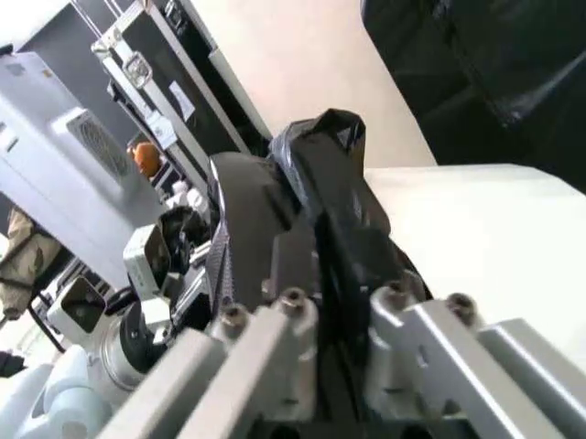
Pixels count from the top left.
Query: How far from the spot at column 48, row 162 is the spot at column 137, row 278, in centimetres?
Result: Roughly 136.5 cm.
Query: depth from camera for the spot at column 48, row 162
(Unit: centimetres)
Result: Roughly 129.4 cm.
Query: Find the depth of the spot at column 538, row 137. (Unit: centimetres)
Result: Roughly 30.0 cm.
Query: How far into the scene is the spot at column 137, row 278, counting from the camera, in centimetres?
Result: Roughly 29.6 cm.
